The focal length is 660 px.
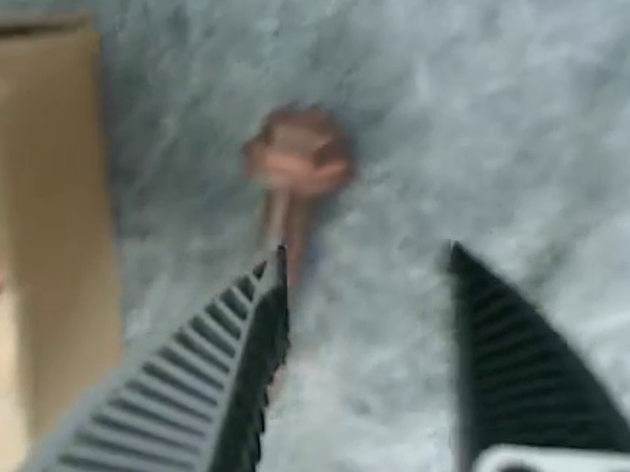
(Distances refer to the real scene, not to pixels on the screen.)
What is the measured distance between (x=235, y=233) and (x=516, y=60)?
6.3 cm

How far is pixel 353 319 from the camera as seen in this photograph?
13.4cm

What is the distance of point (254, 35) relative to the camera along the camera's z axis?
0.113 meters

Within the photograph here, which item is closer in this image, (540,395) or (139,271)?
(540,395)

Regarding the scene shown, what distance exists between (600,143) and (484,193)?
0.021 m

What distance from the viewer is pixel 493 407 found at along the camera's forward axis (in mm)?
90

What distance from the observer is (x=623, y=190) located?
0.113 meters

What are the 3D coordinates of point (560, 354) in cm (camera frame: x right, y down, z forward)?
(3.6, 1.8, 9.7)

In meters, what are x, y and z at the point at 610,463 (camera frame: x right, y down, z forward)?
(0.034, 0.026, 0.075)

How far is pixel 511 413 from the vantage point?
89 mm

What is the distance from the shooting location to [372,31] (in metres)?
0.109

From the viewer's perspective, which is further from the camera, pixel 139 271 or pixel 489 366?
pixel 139 271

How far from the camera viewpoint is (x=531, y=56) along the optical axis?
0.106 m

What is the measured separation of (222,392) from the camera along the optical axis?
9.7 cm

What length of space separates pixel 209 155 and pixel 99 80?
0.081ft

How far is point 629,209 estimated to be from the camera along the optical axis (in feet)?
0.374

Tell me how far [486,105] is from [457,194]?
17 millimetres

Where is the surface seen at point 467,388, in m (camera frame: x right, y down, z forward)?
(0.022, 0.022, 0.094)

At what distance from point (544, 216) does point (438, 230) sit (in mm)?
19

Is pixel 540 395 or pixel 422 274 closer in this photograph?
pixel 540 395

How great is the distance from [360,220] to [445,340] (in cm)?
3.1
